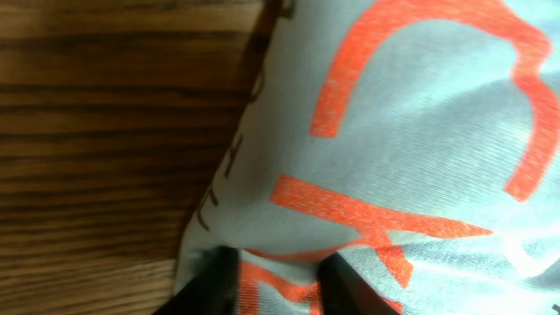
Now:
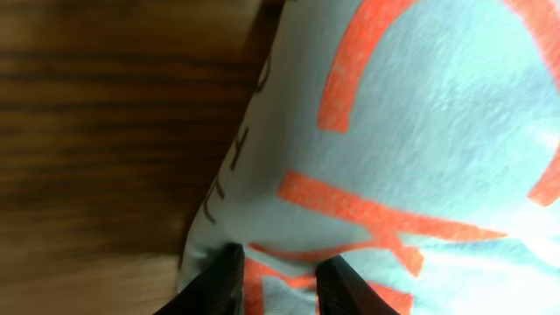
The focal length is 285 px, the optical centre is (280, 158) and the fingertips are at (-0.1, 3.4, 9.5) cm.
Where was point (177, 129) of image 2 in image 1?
[171, 152]
